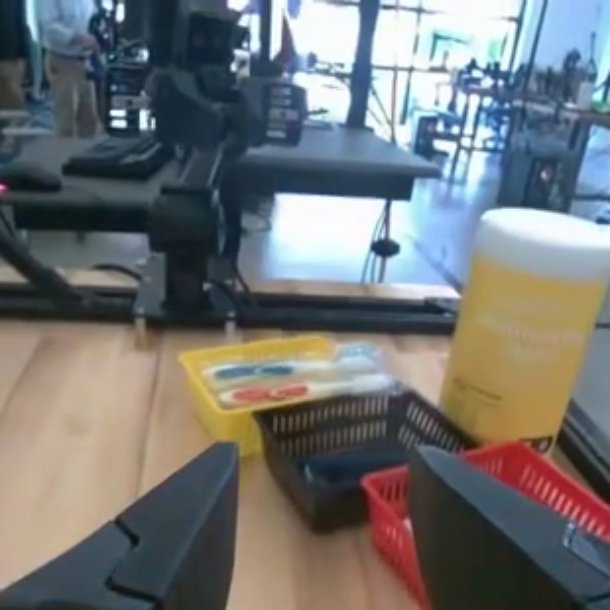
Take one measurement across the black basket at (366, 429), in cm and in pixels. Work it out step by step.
True size: about 16.1 cm
Opposite edges: (274, 476), (461, 432)
Size in the image = sqrt((461 - 274)^2 + (476 - 432)^2) = 192 px
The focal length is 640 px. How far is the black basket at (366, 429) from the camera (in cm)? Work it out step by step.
Distance = focal length * true size / size in the image = 640 * 16.1 / 192 = 53.7 cm
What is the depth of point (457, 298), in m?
0.875
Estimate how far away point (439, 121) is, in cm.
426.3
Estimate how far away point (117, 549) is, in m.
0.067
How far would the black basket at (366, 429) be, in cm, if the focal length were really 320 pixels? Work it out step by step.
Distance = focal length * true size / size in the image = 320 * 16.1 / 192 = 26.8 cm
